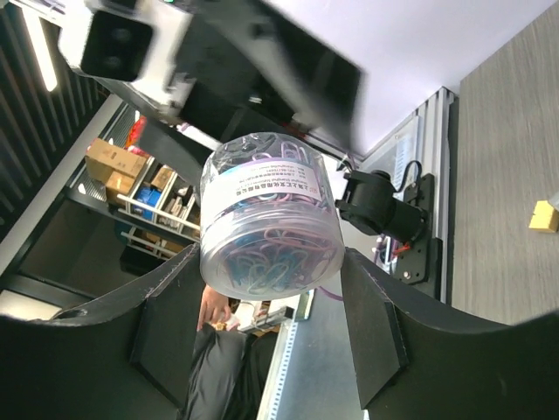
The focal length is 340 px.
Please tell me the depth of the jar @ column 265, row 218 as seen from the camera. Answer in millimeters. 121 mm.
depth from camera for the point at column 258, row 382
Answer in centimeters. 109.7 cm.
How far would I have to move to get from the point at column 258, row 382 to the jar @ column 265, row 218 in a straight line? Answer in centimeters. 112.4 cm.
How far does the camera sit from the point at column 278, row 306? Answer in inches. 39.5 in.
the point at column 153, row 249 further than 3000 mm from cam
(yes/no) Yes.
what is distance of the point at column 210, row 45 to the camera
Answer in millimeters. 196 mm.
